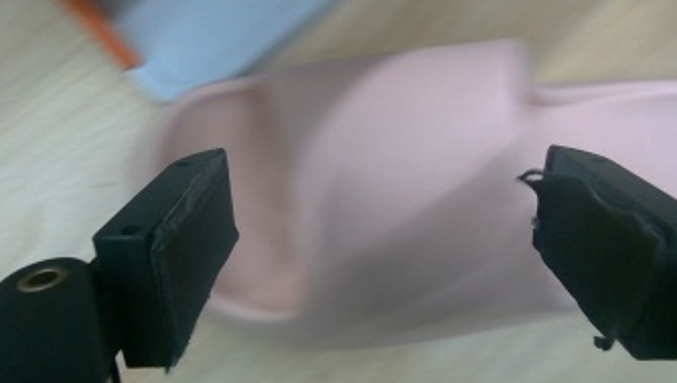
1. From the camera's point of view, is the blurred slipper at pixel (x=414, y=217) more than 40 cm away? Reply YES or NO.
NO
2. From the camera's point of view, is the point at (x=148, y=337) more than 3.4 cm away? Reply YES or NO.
YES
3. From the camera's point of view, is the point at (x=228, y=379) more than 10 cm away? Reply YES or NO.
YES
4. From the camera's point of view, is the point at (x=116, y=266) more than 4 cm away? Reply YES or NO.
YES
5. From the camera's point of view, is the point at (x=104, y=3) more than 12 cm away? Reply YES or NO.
YES
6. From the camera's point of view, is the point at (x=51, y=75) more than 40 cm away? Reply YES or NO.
NO
